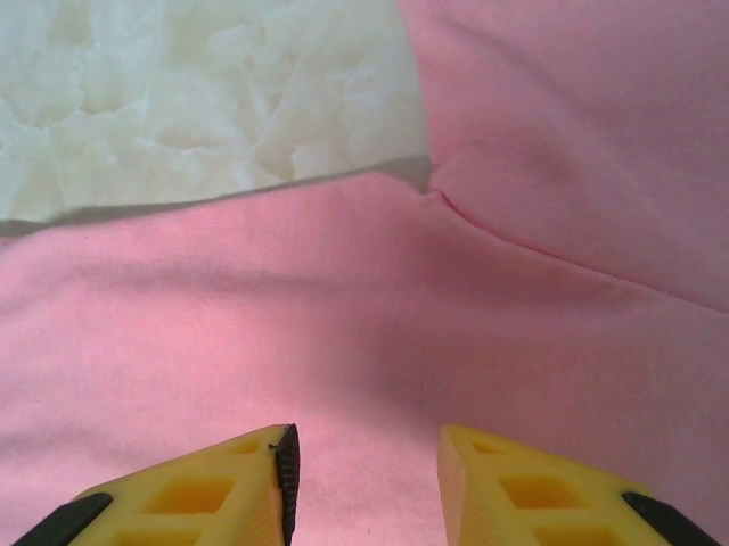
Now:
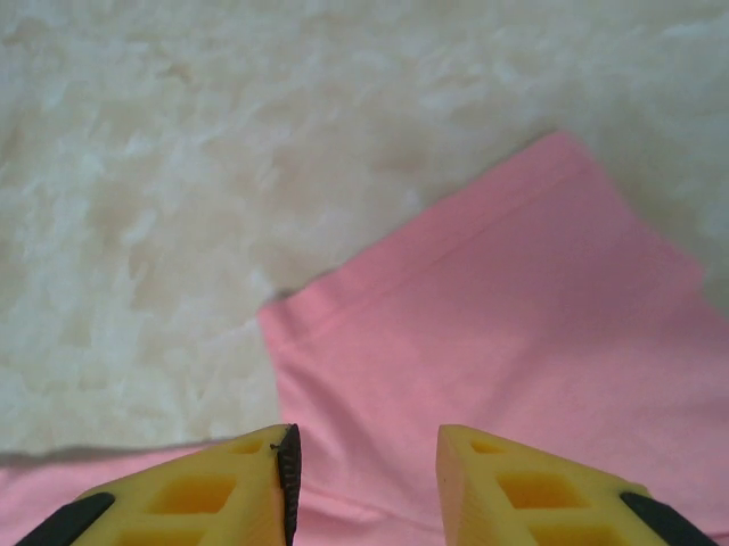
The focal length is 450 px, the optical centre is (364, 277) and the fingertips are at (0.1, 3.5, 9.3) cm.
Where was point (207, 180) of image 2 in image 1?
out of view
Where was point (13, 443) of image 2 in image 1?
[8, 206]
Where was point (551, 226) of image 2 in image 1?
out of view
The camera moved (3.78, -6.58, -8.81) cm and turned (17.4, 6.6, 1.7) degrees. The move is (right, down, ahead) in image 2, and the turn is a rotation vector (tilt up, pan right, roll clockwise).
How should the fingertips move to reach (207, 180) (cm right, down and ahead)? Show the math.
Same point in image 1: out of view, so can't triangulate
Depth ≈ 25.3 cm
Right of the camera = (x - centre x) * depth / focal length = (207 - 364) * 25.3 / 450 = -8.8 cm
Down from the camera = (y - centre y) * depth / focal length = (180 - 277) * 25.3 / 450 = -5.5 cm
From the fingertips = (right, down, depth) - fingertips = (-8.8, -5.5, 25.3) - (0.1, 3.5, 9.3) = (-8.9, -9.0, 16.0) cm
If I closed now, would that point be between the fingertips? no
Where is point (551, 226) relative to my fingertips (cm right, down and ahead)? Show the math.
Same point in image 1: out of view, so can't triangulate
Depth ≈ 19.8 cm
Right of the camera = (x - centre x) * depth / focal length = (551 - 364) * 19.8 / 450 = 8.2 cm
Down from the camera = (y - centre y) * depth / focal length = (226 - 277) * 19.8 / 450 = -2.2 cm
From the fingertips = (right, down, depth) - fingertips = (8.2, -2.2, 19.8) - (0.1, 3.5, 9.3) = (8.1, -5.7, 10.5) cm
If I closed now, would that point be between the fingertips? no
